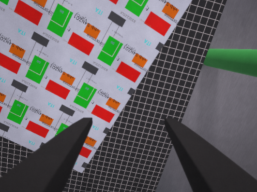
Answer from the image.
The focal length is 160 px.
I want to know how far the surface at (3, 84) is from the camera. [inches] 7.7 inches
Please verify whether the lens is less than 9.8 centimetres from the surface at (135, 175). No
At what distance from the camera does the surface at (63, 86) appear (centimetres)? 19.7 centimetres
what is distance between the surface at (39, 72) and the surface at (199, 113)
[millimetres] 881 millimetres
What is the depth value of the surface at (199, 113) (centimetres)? 89.7 centimetres
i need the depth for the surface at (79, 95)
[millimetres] 202 millimetres
